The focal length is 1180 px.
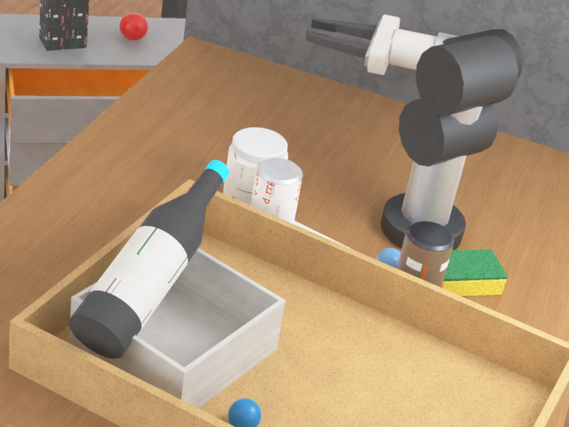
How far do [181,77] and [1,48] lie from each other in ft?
2.395

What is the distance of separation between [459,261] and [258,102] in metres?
0.542

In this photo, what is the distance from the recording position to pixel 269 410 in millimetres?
1438

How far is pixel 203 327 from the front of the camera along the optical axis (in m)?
1.542

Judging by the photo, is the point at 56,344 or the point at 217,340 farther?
the point at 217,340

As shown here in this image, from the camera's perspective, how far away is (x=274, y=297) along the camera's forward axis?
1486 millimetres

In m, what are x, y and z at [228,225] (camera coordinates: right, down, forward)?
(-0.080, 0.017, 1.688)

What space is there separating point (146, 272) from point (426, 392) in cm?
39.4

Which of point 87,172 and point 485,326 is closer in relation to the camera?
point 485,326

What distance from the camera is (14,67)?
261.8 centimetres

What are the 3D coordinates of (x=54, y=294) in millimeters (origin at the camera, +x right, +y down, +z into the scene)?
(-283, 100, 1446)

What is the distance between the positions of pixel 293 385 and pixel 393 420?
5.23 inches

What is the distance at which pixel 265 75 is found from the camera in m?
2.151

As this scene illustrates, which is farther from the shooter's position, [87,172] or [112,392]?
[87,172]

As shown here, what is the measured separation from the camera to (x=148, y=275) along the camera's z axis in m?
1.405

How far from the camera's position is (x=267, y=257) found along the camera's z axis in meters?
1.681

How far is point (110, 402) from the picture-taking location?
4.504 ft
